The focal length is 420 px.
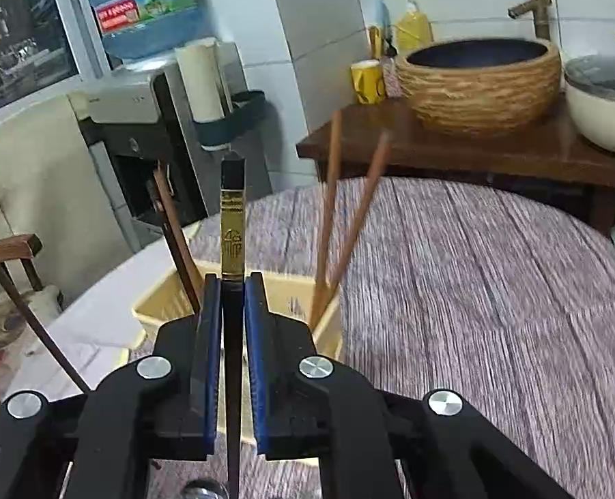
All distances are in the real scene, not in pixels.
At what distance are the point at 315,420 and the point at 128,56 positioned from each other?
1.016m

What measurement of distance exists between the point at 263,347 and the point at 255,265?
0.490m

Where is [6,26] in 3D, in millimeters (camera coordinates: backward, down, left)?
(-774, -568, 780)

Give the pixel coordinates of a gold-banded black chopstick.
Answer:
(233, 231)

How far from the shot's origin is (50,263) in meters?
0.975

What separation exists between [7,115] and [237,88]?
2.018 ft

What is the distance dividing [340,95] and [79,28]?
76.0cm

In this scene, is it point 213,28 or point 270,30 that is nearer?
point 270,30

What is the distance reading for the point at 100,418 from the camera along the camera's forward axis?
0.212 feet

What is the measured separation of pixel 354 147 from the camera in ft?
2.856

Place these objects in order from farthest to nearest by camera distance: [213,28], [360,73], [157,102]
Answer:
[360,73], [213,28], [157,102]

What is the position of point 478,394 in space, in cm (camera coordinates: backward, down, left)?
(-34.9, 13.6, -16.0)

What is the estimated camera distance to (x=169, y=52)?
2.806ft

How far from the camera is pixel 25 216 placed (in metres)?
0.895

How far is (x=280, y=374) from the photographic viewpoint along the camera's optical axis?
86 millimetres

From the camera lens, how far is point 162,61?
822mm

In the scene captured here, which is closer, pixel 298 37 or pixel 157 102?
pixel 157 102

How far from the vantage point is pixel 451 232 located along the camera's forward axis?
0.554 meters
